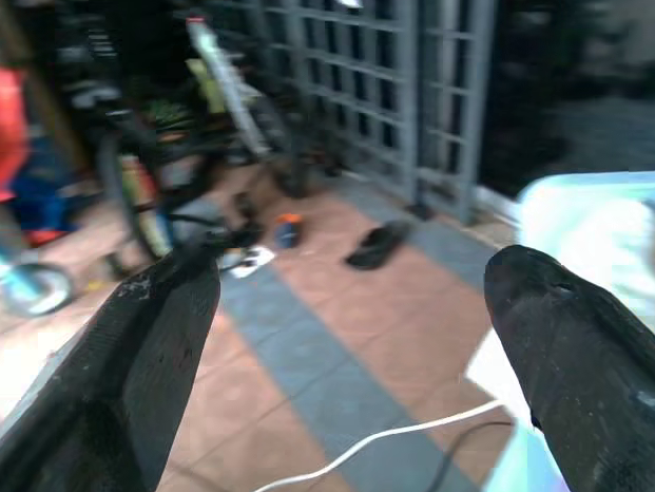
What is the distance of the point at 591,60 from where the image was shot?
966 mm

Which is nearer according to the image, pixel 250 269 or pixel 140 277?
pixel 140 277

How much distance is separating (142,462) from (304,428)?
91.7 centimetres

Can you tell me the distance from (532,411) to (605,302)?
28 mm

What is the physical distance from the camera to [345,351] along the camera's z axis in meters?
1.03

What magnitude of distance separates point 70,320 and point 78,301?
2.76 inches

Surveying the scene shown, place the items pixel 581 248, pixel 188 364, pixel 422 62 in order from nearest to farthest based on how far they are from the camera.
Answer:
pixel 188 364
pixel 581 248
pixel 422 62

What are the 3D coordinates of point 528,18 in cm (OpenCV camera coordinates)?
(44.9, -50.7, 95.3)

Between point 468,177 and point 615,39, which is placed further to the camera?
point 468,177

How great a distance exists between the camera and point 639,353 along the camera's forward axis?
0.06 metres

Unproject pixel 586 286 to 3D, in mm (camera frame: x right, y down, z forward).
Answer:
(46, 7, 76)

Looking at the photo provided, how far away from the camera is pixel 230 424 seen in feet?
3.07

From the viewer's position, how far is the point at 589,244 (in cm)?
37.2

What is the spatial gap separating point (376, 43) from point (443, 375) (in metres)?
0.89

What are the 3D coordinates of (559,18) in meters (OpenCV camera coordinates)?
(0.510, -0.500, 0.940)

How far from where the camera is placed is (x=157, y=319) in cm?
6.8

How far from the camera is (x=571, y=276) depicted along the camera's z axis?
8.0 cm

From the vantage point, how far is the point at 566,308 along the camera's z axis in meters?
0.07

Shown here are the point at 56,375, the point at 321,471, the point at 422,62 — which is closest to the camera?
the point at 56,375

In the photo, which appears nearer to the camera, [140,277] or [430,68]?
[140,277]

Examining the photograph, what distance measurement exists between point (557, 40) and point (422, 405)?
2.847 feet

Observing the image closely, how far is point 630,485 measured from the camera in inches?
2.36

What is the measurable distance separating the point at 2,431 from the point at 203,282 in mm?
39
